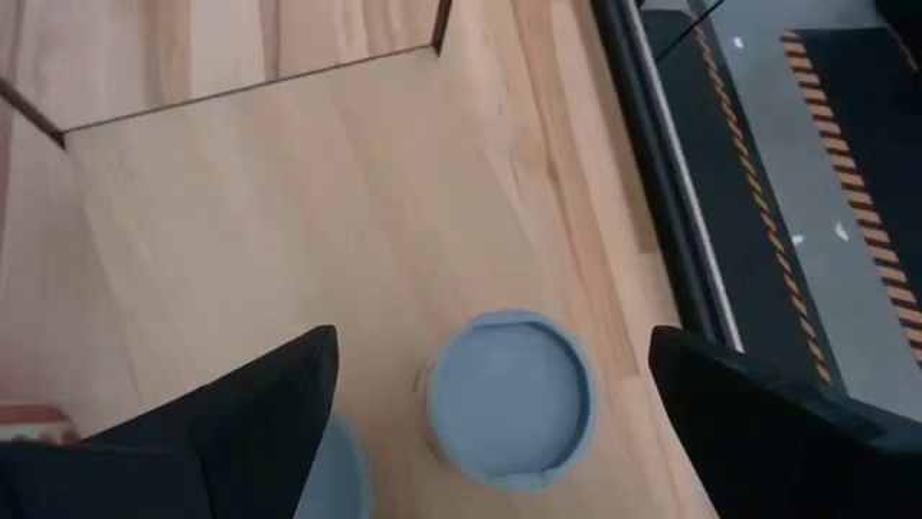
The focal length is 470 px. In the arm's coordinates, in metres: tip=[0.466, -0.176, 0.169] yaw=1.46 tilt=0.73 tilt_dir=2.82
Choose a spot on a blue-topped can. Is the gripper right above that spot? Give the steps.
Blue-topped can: pixel (507, 397)
Spot straight below the gripper: (452, 375)
Offset right in the image ≈ 0.023 m
Offset up in the image ≈ -0.008 m
Image right, in the arm's axes = (cos(yaw), sin(yaw)) = (cos(1.46), sin(1.46)) = (0.111, 0.994)
Image up, in the arm's axes = (-sin(yaw), cos(yaw)) = (-0.994, 0.111)
Move = offset right × image right + offset up × image up = 0.023 × (0.111, 0.994) + (-0.008) × (-0.994, 0.111) = (0.011, 0.022) m
Target = tip + move = (0.466, -0.176) + (0.011, 0.022) = (0.477, -0.154) m
Distance to move = √(0.011² + 0.022²) = 0.025 m
Lined up (within 0.02 m)? 0.025 ≥ 0.02, so no
